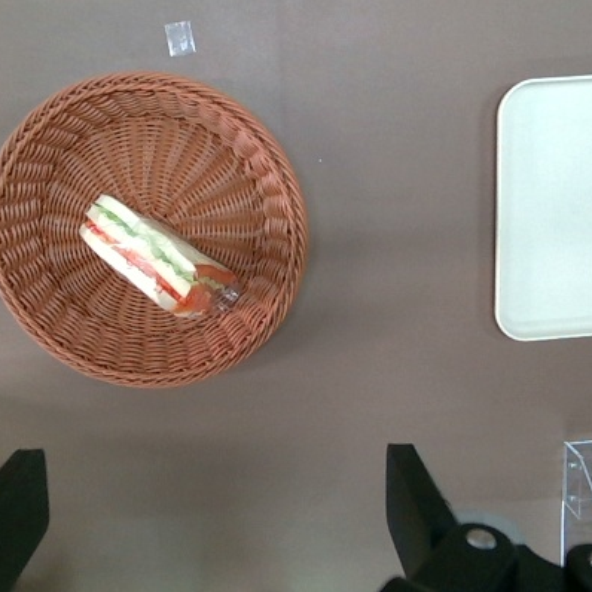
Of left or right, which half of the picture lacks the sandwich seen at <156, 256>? right
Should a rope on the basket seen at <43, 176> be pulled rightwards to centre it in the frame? yes
